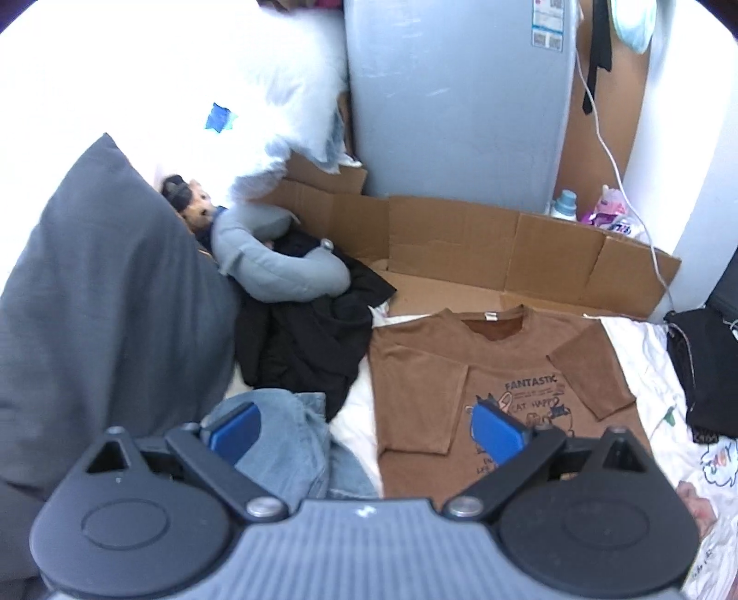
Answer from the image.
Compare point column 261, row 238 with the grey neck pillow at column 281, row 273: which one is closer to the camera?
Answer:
The grey neck pillow at column 281, row 273 is nearer.
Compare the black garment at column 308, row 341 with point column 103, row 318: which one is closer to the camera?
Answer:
Point column 103, row 318 is nearer.
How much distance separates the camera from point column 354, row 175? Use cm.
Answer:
Point column 354, row 175 sits about 67.7 centimetres away.
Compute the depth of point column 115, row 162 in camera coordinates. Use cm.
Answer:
Maybe 37.5 centimetres.
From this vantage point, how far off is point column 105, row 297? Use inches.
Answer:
It's 14.0 inches away.
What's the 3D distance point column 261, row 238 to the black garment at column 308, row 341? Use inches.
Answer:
They're about 10.3 inches apart.
